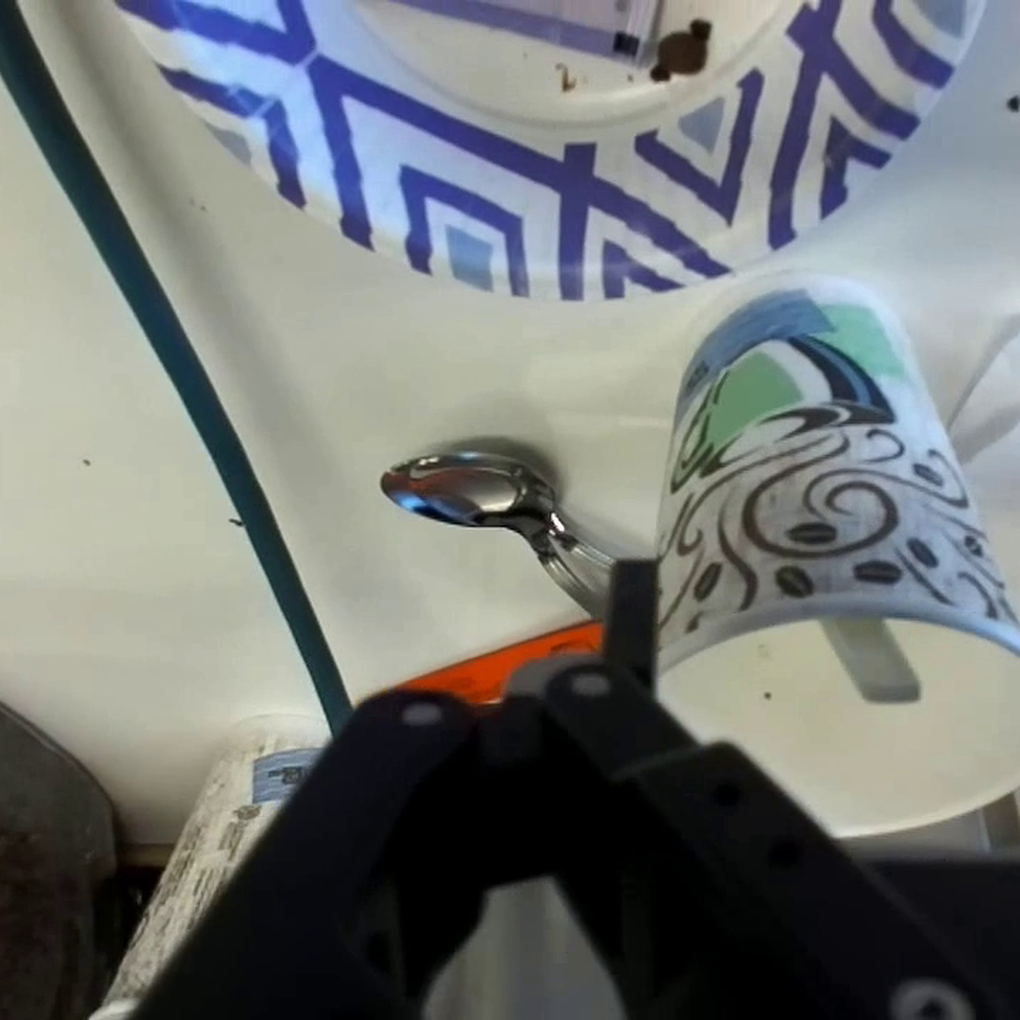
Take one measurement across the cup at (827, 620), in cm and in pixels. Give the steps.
Physical size ~ 12.4 cm
Edges: (706, 336), (915, 824)
Apparent size = sqrt((915 - 706)**2 + (824 - 336)**2) = 531 px
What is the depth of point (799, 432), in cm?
20.9
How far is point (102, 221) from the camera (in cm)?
22.8
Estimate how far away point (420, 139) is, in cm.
21.3
